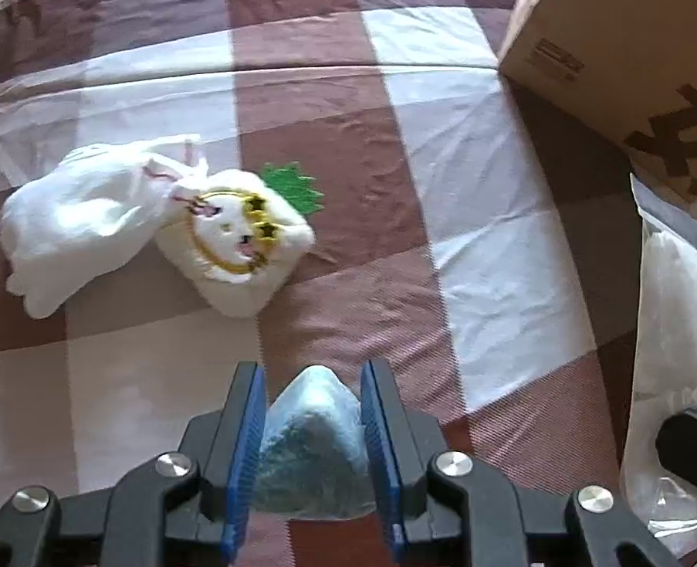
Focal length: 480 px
What distance is the maroon-and-white checked cloth at (403,229) from the camera at (mm)? -> approximately 281 mm
The point at (451,560) and the point at (296,279): which one is nearer to the camera? -> the point at (451,560)
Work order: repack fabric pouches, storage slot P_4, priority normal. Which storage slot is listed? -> The storage slot listed is P_4.
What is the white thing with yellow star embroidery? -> It looks like a small white fabric pouch or plush with an embroidered face and a green leafy piece on top.
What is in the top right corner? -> A cardboard box
Say how far the spot at (79,215) is from the small blue-green wedge-shaped pouch at (315,453). Answer in mm. -> approximately 178 mm
Farther one, the small blue-green wedge-shaped pouch at (315,453) or the spot at (79,215)? -> the spot at (79,215)
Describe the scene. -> A gripper with dark fingers and blue pads holds a pale blue-green lump above a maroon-and-white checked cloth. A crumpled white item and a small embroidered fabric piece lie on the left. A cardboard box and a clear plastic bag are on the right.
